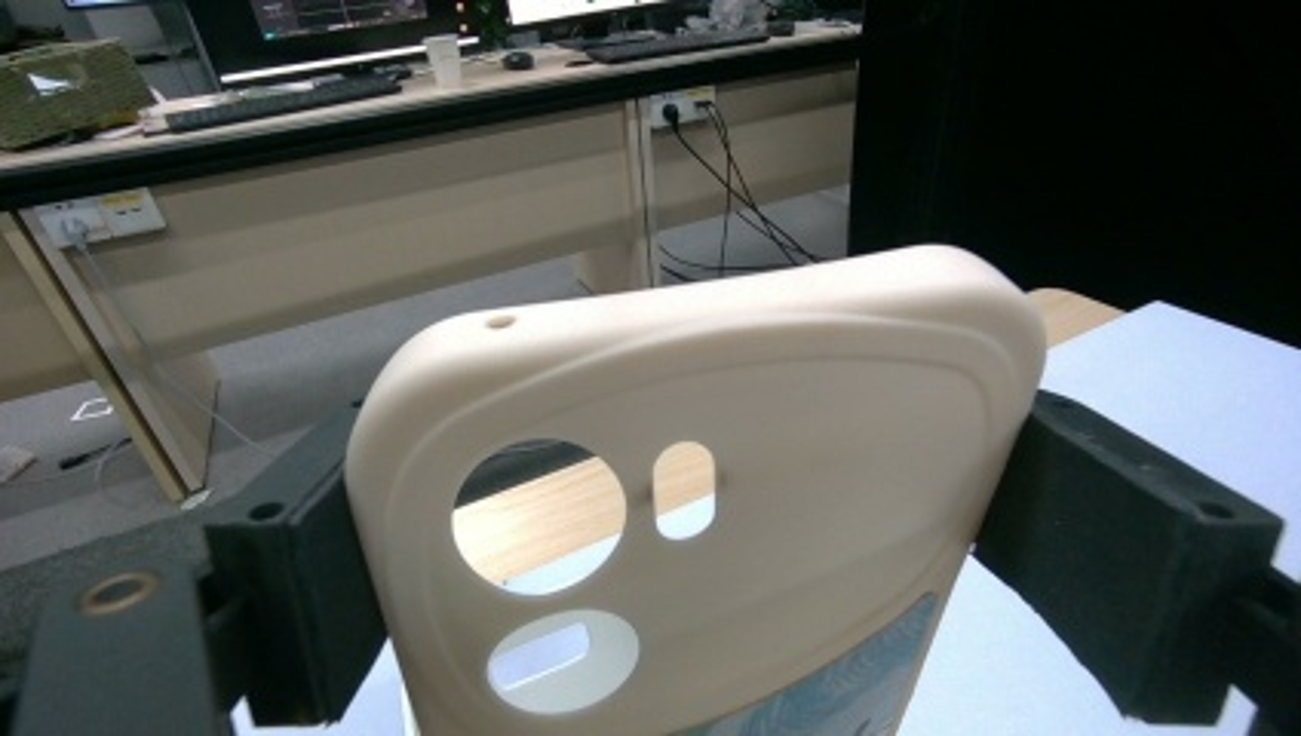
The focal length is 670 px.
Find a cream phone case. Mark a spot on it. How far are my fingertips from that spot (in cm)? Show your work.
Where the fingertips would meet: at (705, 412), depth ≈ 11.4 cm
Cream phone case: at (842, 375), depth ≈ 7.3 cm
Ahead = object depth - fingertip depth = 7.3 - 11.4 = -4.1 cm
Right of the fingertips ≈ 1.2 cm
Down from the fingertips ≈ -0.7 cm
Total distance = sqrt(ahead^2 + right^2 + down^2) = sqrt((-4.1)^2 + 1.2^2 + (-0.7)^2) = 4.3 cm
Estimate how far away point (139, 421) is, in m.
1.36
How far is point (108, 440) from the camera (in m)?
1.69
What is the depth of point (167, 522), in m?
1.41
